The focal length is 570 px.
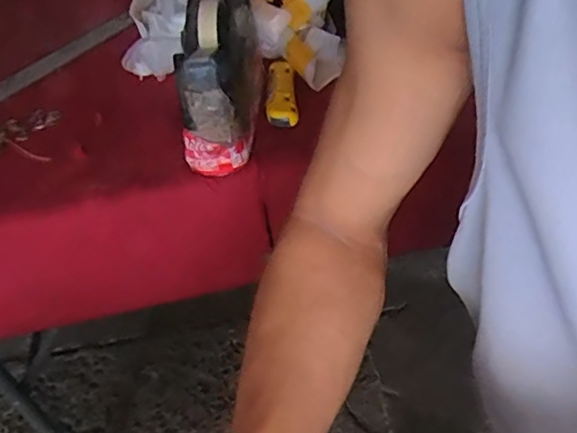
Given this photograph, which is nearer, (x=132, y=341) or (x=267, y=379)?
(x=267, y=379)

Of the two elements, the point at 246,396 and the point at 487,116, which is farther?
the point at 246,396

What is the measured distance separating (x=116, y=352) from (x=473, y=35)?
1271 mm

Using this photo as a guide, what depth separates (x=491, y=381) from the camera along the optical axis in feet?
1.042

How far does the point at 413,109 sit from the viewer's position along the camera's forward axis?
0.264m

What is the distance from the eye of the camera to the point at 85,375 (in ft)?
4.282

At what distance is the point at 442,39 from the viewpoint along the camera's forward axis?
229 millimetres

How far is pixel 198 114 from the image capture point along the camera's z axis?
1.753 feet

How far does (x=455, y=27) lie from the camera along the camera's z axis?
8.72 inches

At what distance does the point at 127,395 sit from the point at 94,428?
0.091 metres

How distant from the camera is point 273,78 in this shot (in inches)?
26.48

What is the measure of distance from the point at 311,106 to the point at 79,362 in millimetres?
962

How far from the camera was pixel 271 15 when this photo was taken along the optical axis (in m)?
0.670

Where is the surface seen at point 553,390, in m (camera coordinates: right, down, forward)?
(0.128, 0.084, 0.271)

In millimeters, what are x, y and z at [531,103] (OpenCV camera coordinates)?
(87, -41, 205)

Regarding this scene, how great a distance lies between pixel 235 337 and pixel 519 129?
118.0cm

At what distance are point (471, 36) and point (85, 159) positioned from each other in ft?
1.596

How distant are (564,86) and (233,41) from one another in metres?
0.434

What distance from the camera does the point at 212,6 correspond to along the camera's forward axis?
56.1 cm

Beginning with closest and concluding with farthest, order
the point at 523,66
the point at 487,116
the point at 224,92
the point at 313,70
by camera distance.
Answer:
the point at 523,66 → the point at 487,116 → the point at 224,92 → the point at 313,70

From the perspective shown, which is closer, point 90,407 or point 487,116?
point 487,116

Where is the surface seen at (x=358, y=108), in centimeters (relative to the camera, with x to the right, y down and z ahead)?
(3.5, -5.3, 28.2)

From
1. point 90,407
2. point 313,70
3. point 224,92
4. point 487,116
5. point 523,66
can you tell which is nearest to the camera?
point 523,66
